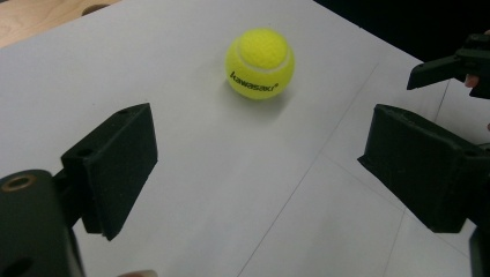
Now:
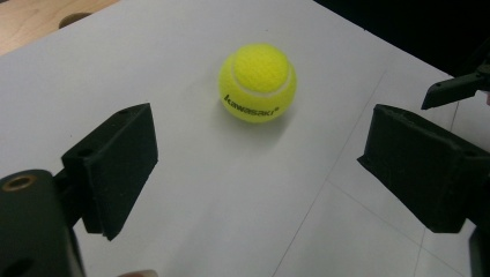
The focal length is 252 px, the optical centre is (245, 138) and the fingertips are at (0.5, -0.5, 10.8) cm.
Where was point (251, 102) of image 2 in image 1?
[254, 77]
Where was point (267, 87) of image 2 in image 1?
[268, 64]
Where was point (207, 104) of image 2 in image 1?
[214, 84]
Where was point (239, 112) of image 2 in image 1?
[243, 87]
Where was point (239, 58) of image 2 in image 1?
[244, 38]
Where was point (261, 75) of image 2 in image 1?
[263, 53]
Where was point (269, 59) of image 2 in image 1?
[271, 40]
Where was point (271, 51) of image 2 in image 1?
[272, 33]
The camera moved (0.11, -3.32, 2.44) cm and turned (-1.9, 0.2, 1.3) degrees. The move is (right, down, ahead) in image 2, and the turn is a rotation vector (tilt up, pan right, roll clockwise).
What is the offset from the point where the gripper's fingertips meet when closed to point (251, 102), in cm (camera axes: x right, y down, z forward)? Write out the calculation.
Match in image 1: (254, 77)
Lens distortion: small
Without the rotation = (254, 77) rotated by (1.9, -0.2, -1.3) degrees = (252, 68)
Shift in y = 68 − 102 = -34 px
Pixels from centre = 68 − 138 = -70 px
Depth = (focal length × move down − pixels from centre × move ahead) / shift = (252 × (-3.32) − (-70) × 2.44) / (-34) = (-836.64 − (-170.8)) / (-34) = -665.84 / (-34) = 19.6 cm
Right of the camera = (x − centre x) × depth / focal length = (251 − 245) × 19.6 / 252 = 0.5 cm
Down from the camera = (y − centre y) × depth / focal length = (102 − 138) × 19.6 / 252 = -2.8 cm
From the fingertips = (right, down, depth) − fingertips = (0.5, -2.8, 19.6) − (0.5, -0.5, 10.8) = (0.0, -2.3, 8.8) cm
Would closing now pinch that exact spot? no
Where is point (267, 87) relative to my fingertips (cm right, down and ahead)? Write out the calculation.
Match in image 1: (268, 64)
Lens distortion: small
Without the rotation = (268, 64) rotated by (1.9, -0.2, -1.3) degrees = (266, 54)
Shift in y = 54 − 87 = -33 px
Pixels from centre = 54 − 138 = -84 px
Depth = (focal length × move down − pixels from centre × move ahead) / shift = (252 × (-3.32) − (-84) × 2.44) / (-33) = (-836.64 − (-204.96)) / (-33) = -631.68 / (-33) = 19.1 cm
Right of the camera = (x − centre x) × depth / focal length = (267 − 245) × 19.1 / 252 = 1.7 cm
Down from the camera = (y − centre y) × depth / focal length = (87 − 138) × 19.1 / 252 = -3.9 cm
From the fingertips = (right, down, depth) − fingertips = (1.7, -3.9, 19.1) − (0.5, -0.5, 10.8) = (1.2, -3.4, 8.3) cm
Would closing now pinch that exact spot? no
